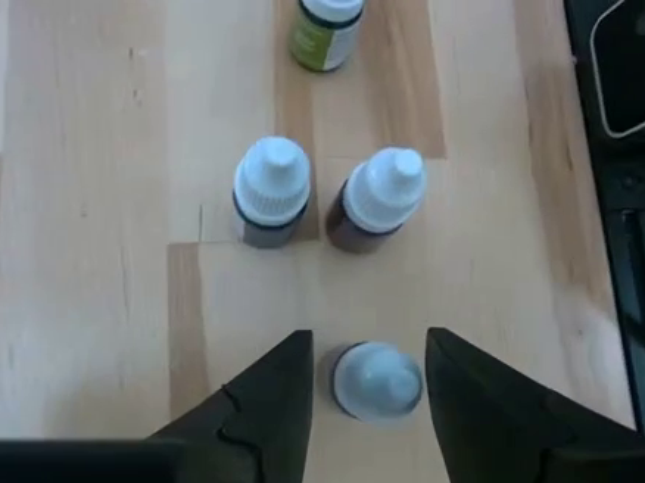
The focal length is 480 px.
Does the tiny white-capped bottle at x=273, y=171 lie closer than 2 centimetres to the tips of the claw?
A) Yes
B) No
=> B
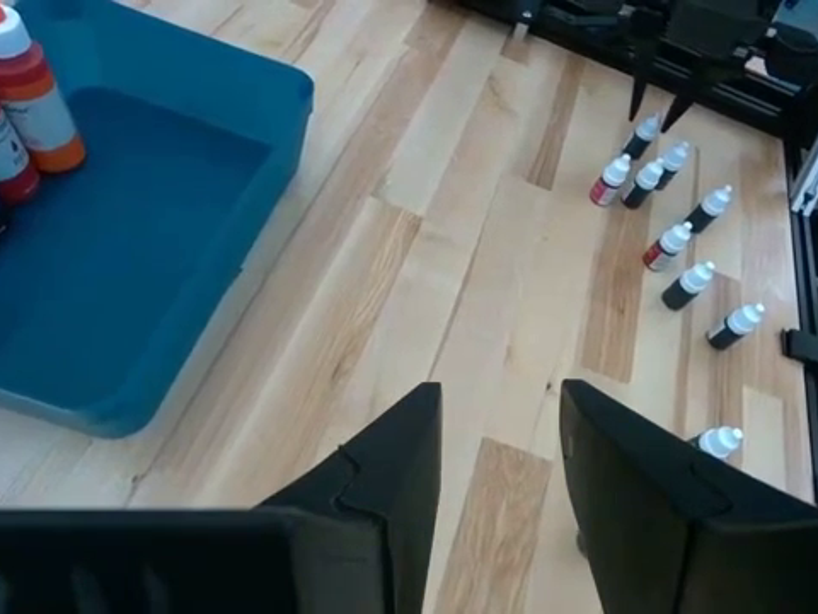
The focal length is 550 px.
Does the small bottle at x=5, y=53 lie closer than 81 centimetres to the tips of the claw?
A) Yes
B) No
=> A
